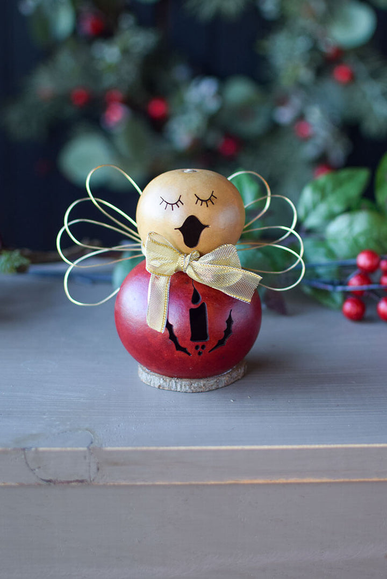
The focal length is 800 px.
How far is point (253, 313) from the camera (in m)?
0.50
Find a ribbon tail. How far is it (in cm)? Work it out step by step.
Location: (158, 302)
Edges: (156, 331), (159, 275)
Apparent size = √((159 - 156)² + (331 - 275)²) = 56 px
Real size ≈ 3.3 cm
Distance = focal length · real size / apparent size = 800 · 3.3 / 56 = 47.1 cm
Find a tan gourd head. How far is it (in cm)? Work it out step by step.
Location: (192, 209)
Edges: (137, 205), (244, 215)
Apparent size = √((244 - 137)² + (215 - 205)²) = 107 px
Real size ≈ 6.3 cm
Distance = focal length · real size / apparent size = 800 · 6.3 / 107 = 47.1 cm
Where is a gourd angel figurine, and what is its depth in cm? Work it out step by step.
Location: (187, 279)
Edges: (180, 169), (193, 391)
Apparent size = √((193 - 180)² + (391 - 169)²) = 222 px
Real size ≈ 13.3 cm
Distance = focal length · real size / apparent size = 800 · 13.3 / 222 = 47.9 cm
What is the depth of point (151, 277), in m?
0.48
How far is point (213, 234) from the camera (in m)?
0.48
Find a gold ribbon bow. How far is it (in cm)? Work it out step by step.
Location: (198, 269)
Edges: (151, 277), (260, 276)
Apparent size = √((260 - 151)² + (277 - 276)²) = 109 px
Real size ≈ 6.5 cm
Distance = focal length · real size / apparent size = 800 · 6.5 / 109 = 47.7 cm
